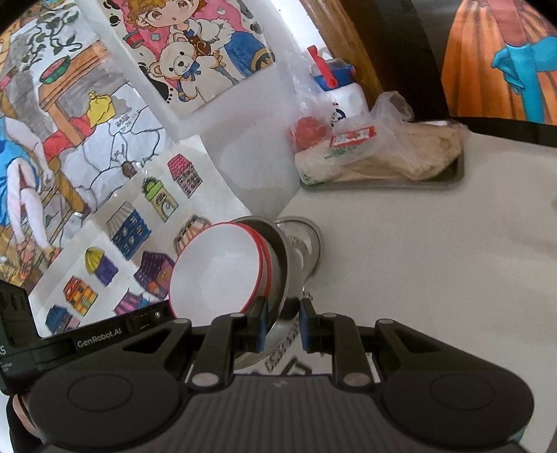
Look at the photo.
For the point at x=235, y=318 versus the point at x=492, y=213, the deeper object is the point at x=492, y=213.
For the point at x=78, y=284 versus the point at x=373, y=55, closer to the camera is the point at x=78, y=284.
Seen from the camera, the point at x=204, y=258 lies at a depth of 19 cm.
Between the point at x=127, y=236 and the point at x=100, y=357, the one closer to the camera is the point at x=100, y=357.
distance from the point at x=492, y=213 to the point at x=235, y=318 is roughly 34 cm
The distance from the point at x=78, y=284 to the point at x=127, y=236 is 10 cm.
The actual distance between the point at x=100, y=357 and the point at x=373, y=55 is close to 61 cm.
